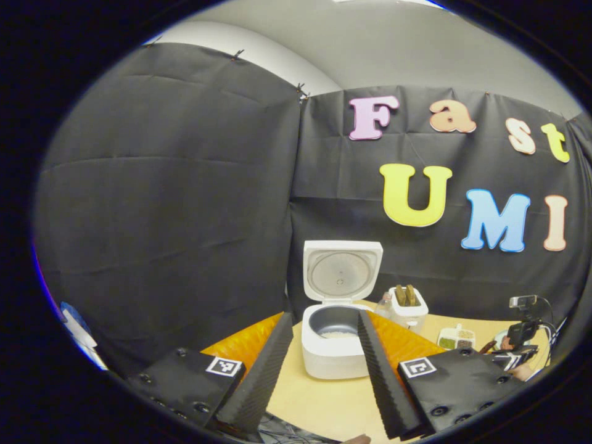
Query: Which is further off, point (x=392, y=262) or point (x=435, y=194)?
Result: Of point (x=392, y=262) and point (x=435, y=194), the one with the larger depth is point (x=392, y=262).
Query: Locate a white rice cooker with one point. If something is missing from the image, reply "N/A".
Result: (x=335, y=345)
